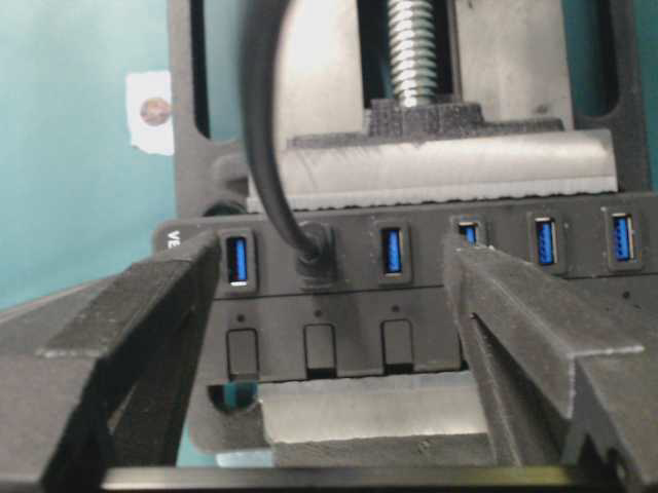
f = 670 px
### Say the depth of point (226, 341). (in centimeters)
about 17.6 centimeters

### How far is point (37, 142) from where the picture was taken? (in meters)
about 0.235 meters

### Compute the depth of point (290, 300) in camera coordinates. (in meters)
about 0.177 meters

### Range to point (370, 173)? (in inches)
about 7.1 inches

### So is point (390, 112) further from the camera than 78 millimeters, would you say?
yes

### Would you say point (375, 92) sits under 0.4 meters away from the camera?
yes

